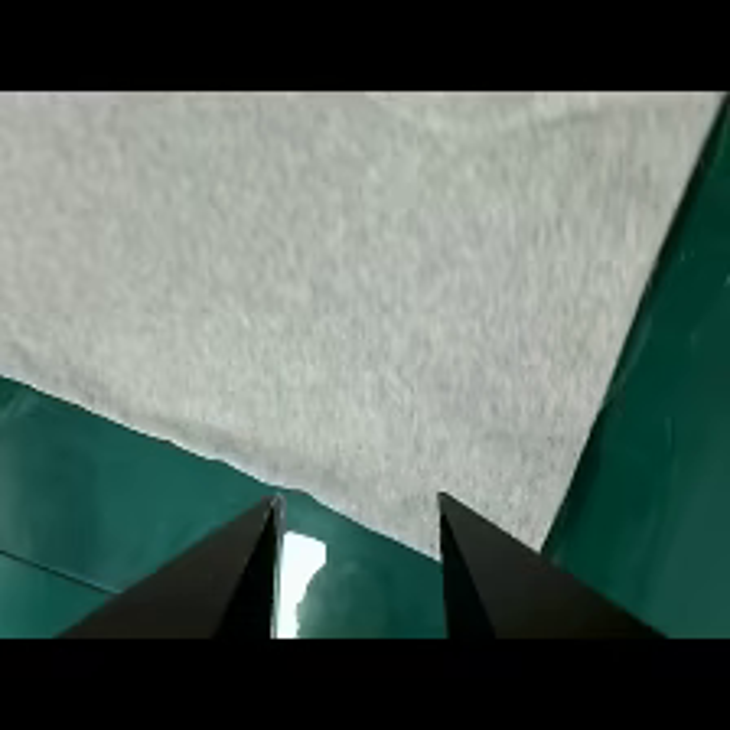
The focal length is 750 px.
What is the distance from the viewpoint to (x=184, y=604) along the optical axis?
0.372 ft

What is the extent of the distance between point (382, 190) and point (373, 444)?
11.1 centimetres

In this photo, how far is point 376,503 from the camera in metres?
0.348

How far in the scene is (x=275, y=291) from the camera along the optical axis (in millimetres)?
318

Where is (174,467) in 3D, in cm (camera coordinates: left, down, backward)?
(7.3, 3.2, -38.2)

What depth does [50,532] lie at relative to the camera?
43.6 centimetres

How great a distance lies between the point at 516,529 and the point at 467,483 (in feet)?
0.097

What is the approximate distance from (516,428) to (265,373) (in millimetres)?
112

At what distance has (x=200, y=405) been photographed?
0.359m

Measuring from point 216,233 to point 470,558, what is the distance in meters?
0.219

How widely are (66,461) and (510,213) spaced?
10.49 inches

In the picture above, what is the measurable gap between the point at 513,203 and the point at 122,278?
17.6 cm

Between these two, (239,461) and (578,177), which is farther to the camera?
(239,461)

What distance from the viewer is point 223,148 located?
0.978 ft

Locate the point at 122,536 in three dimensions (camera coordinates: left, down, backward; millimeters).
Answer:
(109, 73, -416)

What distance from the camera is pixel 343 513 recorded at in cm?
35.7

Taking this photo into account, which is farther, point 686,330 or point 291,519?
point 291,519

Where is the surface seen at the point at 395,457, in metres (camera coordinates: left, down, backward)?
(-0.035, 0.023, -0.332)

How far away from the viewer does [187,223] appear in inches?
12.52

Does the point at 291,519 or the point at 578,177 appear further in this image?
the point at 291,519

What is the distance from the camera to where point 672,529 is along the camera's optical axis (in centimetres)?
30.3
